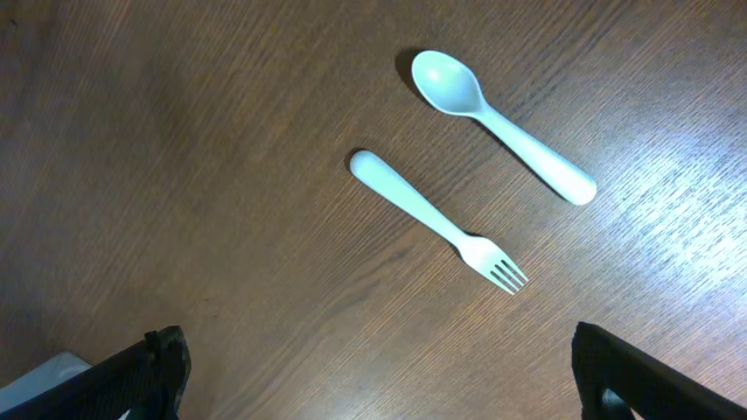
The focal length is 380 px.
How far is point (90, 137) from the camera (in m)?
0.306
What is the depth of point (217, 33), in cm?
27.4
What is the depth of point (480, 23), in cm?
25.6
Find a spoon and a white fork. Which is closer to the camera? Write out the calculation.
Spoon: pixel (445, 77), depth ≈ 25.9 cm
White fork: pixel (481, 252), depth ≈ 29.2 cm
Comparison: 25.9 < 29.2
Closer to the camera: spoon
